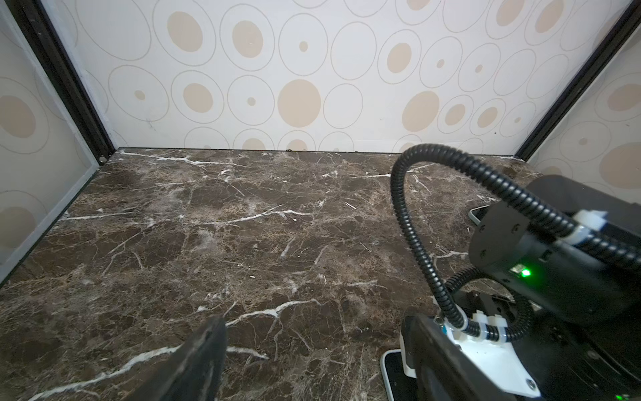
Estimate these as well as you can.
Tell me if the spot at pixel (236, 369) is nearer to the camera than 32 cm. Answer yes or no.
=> Yes
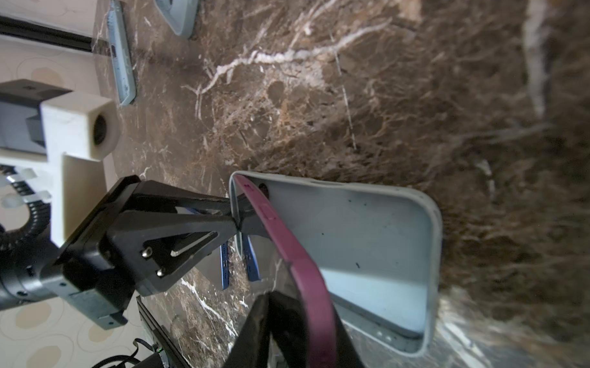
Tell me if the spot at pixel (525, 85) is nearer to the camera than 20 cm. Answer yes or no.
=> Yes
